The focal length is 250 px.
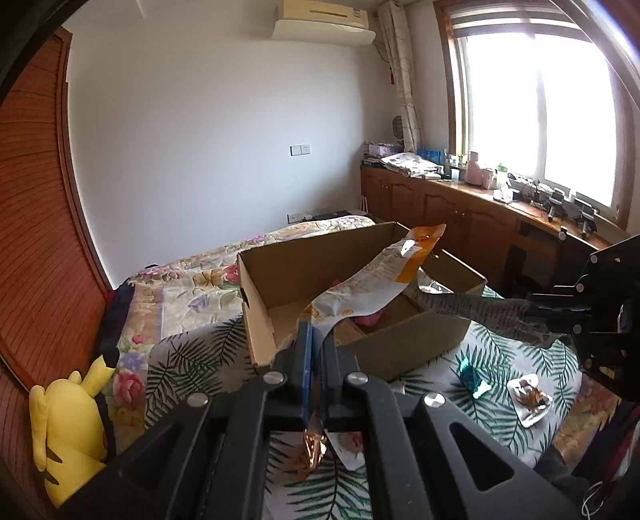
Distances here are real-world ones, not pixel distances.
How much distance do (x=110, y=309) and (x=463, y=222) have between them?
194.3 cm

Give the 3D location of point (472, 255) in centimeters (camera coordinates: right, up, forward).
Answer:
(98.1, 6.2, 134.4)

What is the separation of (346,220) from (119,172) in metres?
1.80

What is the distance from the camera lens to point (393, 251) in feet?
0.53

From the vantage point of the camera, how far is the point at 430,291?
18.2 centimetres

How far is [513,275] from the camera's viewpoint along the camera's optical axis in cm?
122.0

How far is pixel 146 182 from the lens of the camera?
1.50 metres

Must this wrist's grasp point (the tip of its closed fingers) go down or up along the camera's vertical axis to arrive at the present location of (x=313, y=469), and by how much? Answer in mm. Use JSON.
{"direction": "down", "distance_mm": 176}

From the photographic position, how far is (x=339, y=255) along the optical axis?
0.45 meters

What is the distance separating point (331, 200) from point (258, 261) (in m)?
1.97

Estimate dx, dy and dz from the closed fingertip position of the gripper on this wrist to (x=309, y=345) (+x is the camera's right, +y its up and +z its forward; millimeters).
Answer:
(-3, 0, -29)

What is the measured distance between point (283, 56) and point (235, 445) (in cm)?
226.1

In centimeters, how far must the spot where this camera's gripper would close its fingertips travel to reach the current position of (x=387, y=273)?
5.6

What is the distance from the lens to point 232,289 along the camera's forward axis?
0.98 metres

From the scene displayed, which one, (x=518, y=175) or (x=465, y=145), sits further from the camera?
(x=465, y=145)

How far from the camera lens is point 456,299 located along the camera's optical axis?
17.0cm

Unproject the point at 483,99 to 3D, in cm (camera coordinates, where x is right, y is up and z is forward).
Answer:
(125.6, 126.3, 122.4)

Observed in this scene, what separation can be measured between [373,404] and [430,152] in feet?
6.93

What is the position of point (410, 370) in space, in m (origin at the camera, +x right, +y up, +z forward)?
(0.131, -0.148, 0.307)

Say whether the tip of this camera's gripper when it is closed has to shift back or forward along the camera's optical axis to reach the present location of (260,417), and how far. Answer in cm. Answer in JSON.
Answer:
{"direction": "back", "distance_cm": 7.0}

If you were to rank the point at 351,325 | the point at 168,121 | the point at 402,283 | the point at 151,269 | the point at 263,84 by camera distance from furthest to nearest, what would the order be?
the point at 263,84 → the point at 168,121 → the point at 151,269 → the point at 351,325 → the point at 402,283

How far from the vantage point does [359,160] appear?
7.144ft

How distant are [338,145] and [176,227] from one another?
5.184 ft

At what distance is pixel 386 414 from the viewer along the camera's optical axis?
0.200 feet

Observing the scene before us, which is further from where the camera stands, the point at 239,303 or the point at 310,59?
the point at 310,59

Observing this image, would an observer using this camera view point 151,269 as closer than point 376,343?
No

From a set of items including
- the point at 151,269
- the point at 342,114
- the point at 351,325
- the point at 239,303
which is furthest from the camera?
the point at 342,114
